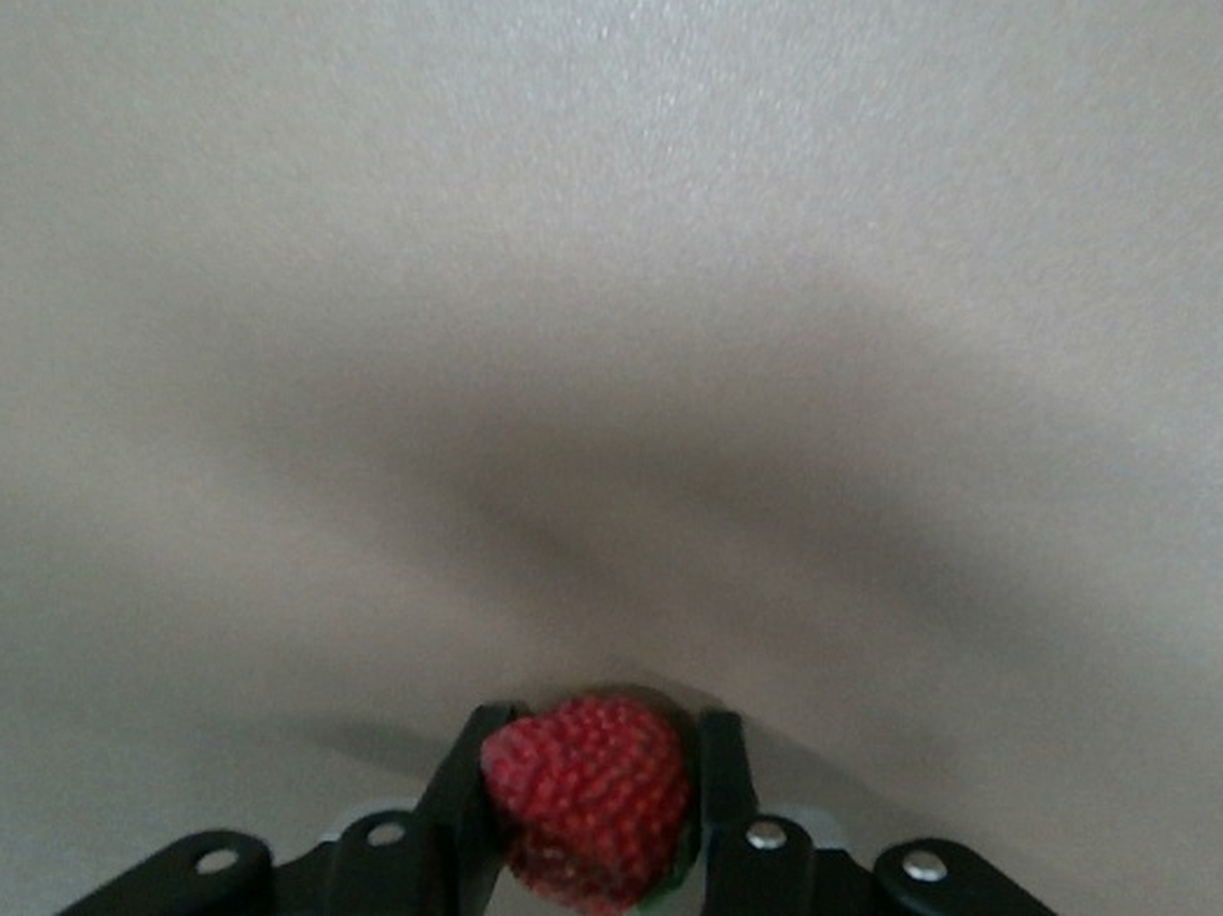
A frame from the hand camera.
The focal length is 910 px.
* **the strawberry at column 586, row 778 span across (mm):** 27
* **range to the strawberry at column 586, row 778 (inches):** 5
